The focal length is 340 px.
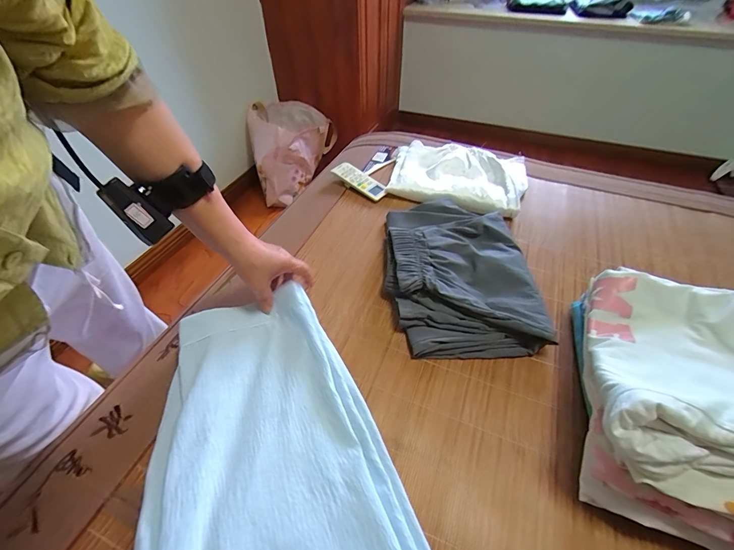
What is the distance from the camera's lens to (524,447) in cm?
38.7

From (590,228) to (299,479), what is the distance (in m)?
0.655

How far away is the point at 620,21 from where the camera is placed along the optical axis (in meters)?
1.576

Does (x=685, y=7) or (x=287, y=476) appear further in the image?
(x=685, y=7)

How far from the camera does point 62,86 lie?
256 millimetres

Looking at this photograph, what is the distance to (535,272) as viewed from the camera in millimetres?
571

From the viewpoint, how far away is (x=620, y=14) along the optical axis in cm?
156.4

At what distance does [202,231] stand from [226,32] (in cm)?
159.2

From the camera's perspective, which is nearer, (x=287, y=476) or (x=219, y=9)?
(x=287, y=476)

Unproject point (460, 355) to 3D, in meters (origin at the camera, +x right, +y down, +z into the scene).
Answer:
(0.127, 0.109, 0.462)

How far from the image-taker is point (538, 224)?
672mm

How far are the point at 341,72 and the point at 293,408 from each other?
1604mm

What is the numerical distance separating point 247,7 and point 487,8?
118.4cm

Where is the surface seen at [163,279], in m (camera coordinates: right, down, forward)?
(-0.778, 0.018, 1.304)

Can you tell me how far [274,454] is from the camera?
36.7 centimetres

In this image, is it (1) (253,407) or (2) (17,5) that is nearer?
(2) (17,5)

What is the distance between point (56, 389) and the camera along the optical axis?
0.437 meters

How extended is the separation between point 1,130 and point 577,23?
215.8 cm

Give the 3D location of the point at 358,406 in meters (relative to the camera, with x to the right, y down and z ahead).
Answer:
(-0.010, 0.155, 0.400)

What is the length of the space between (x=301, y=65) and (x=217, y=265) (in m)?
1.008

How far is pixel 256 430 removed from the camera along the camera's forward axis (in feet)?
1.250

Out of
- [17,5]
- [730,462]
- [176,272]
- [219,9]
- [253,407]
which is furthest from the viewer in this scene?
[219,9]

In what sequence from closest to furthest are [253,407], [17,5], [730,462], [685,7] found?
1. [17,5]
2. [730,462]
3. [253,407]
4. [685,7]
